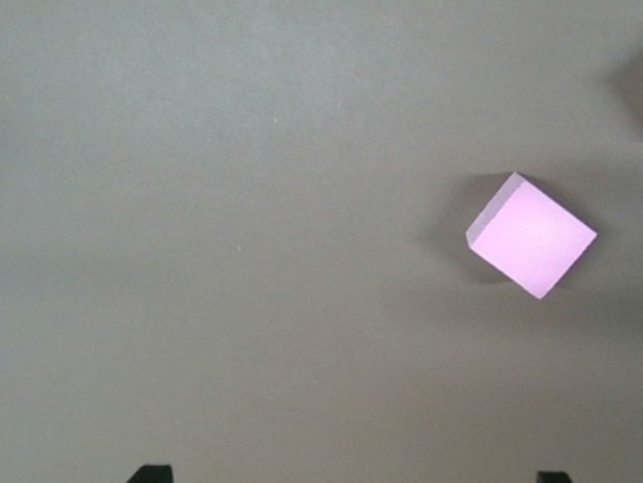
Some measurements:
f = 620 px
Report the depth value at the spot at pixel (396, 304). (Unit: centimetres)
Roughly 50.0 cm.
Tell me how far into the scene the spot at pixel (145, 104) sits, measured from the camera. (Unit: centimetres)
Estimated at 50.9 cm.
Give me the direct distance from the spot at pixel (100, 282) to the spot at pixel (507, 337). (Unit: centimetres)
Roughly 34.7 cm.
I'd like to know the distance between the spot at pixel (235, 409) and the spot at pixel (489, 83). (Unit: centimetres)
It comes to 34.6 cm.
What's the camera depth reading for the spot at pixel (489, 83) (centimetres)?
About 45.2 cm from the camera.
